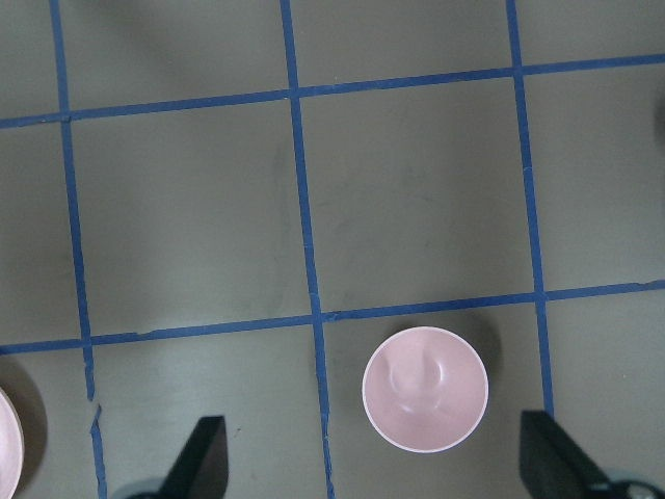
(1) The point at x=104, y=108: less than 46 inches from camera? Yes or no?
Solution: yes
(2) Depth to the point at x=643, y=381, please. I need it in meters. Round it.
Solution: ~0.51 meters
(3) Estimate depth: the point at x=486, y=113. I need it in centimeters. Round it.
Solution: ~50 centimeters
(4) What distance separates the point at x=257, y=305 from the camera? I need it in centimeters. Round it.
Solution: ~50 centimeters
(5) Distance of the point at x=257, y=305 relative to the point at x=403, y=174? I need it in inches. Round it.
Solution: ~8 inches
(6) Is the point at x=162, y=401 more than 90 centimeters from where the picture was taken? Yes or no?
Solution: no
